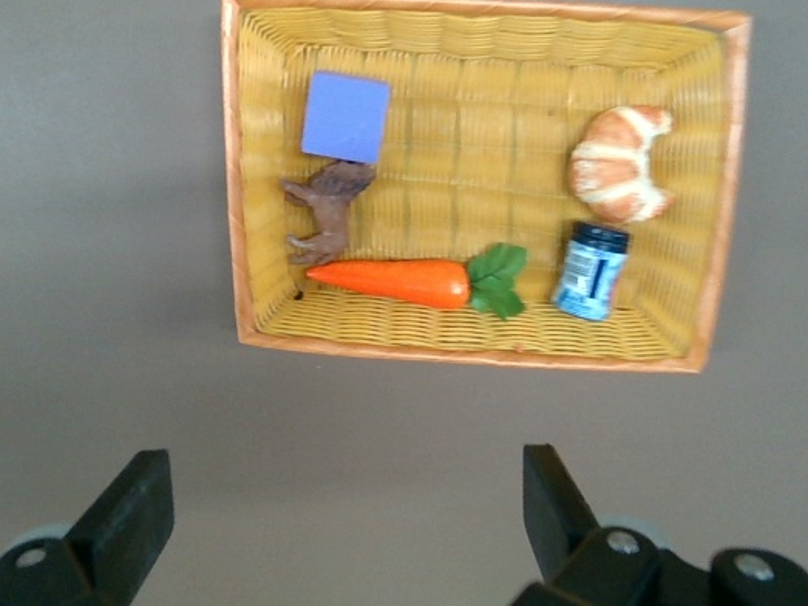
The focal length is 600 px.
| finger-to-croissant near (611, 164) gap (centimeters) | 38 |
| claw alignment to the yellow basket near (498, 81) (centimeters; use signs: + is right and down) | +11, -15 |
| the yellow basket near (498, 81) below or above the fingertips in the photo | above |
